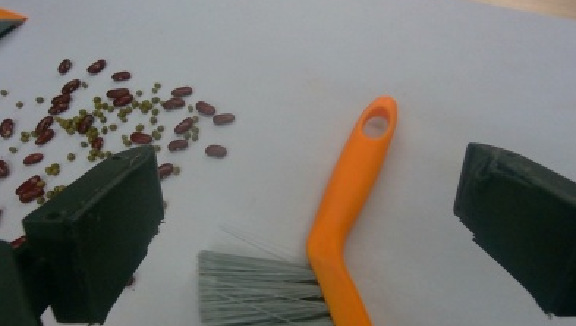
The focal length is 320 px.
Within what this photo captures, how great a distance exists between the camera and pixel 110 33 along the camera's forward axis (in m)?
0.29

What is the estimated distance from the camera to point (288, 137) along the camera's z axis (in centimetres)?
21.5

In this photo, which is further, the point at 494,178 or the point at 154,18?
the point at 154,18

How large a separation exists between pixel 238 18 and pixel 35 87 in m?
0.18

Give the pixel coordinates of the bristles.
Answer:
[258,298]

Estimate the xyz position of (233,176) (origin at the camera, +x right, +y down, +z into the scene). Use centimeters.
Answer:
(-3.5, 0.9, 20.4)

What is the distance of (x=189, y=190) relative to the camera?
0.20 metres

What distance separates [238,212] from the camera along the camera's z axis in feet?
0.63

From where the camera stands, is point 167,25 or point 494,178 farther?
point 167,25

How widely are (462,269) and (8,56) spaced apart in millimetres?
403

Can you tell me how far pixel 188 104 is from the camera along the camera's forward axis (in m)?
0.24

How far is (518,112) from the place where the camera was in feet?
0.67

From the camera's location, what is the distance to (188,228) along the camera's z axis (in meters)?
0.19

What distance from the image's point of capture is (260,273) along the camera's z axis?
173 millimetres

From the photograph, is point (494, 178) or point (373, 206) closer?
point (494, 178)

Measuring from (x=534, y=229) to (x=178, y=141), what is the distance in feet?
0.66

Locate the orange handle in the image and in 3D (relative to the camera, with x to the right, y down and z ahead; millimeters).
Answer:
[349, 197], at (34, 19, 178)

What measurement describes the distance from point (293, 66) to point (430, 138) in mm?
113

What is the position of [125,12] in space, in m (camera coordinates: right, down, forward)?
(-0.159, -0.147, 0.306)
